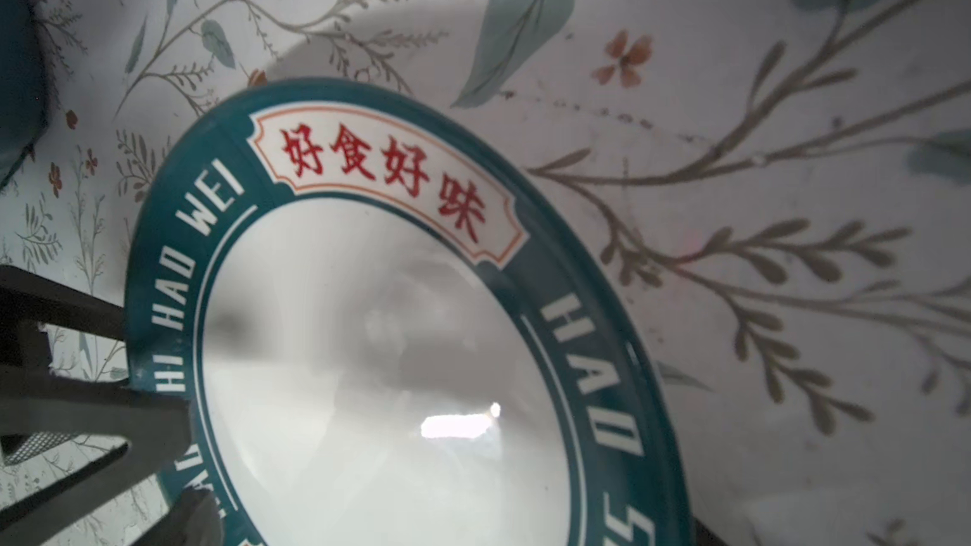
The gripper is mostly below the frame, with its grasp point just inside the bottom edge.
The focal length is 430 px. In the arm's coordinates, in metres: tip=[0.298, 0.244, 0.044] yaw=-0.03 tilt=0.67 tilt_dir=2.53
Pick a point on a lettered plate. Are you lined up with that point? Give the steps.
Lettered plate: at (377, 313)
Where the gripper would land if it went straight down: (464, 476)
Error right in the picture ≈ -0.024 m
Error up in the picture ≈ 0.037 m
Picture right, in the arm's axes = (cos(yaw), sin(yaw)) = (cos(-0.03), sin(-0.03)) = (1.000, -0.030)
Picture up, in the arm's axes = (-sin(yaw), cos(yaw)) = (0.030, 1.000)
Move = error right × picture right + error up × picture up = -0.024 × (1.000, -0.030) + 0.037 × (0.030, 1.000) = (-0.023, 0.038) m
Goal = tip + move = (0.298, 0.244) + (-0.023, 0.038) = (0.275, 0.282) m
Length of the move = √((-0.023)² + 0.038²) = 0.044 m
Lined up (within 0.02 m)? 0.044 ≥ 0.02, so no
